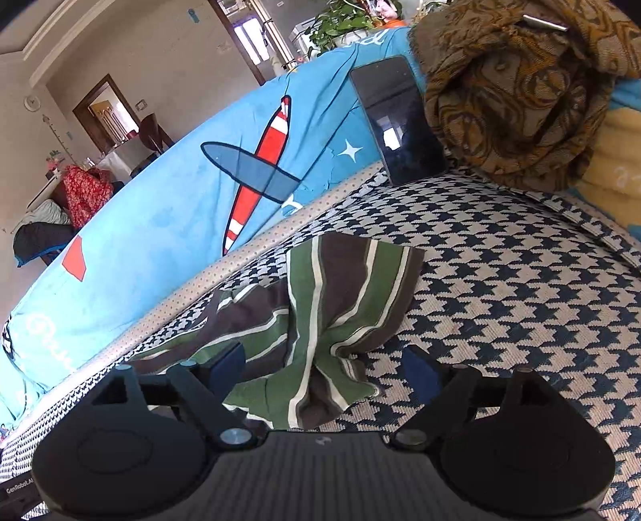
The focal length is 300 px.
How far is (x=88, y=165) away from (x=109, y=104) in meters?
1.960

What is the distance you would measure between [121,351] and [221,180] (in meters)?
0.288

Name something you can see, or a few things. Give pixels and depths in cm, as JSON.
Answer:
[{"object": "black phone", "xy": [396, 120], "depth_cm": 31.5}, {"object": "blue backrest", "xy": [160, 224], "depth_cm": 34.3}]

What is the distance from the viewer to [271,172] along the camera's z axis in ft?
1.126

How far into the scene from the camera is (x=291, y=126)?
326 mm

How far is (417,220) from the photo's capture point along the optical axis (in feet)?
0.890

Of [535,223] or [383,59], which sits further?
[383,59]

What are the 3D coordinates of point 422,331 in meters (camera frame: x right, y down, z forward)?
(0.068, 0.036, 0.194)

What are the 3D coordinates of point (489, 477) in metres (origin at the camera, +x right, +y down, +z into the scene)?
(0.031, 0.037, 0.039)

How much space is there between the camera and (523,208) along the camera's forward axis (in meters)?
0.223

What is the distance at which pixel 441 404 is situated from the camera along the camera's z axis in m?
0.068

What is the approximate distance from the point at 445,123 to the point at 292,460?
208 millimetres

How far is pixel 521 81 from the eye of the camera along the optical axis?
0.376 feet

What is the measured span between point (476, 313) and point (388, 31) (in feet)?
1.227

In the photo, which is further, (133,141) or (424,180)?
(133,141)

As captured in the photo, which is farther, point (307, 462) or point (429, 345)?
point (429, 345)

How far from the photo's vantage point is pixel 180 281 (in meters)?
0.372

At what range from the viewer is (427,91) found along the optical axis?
0.166 metres
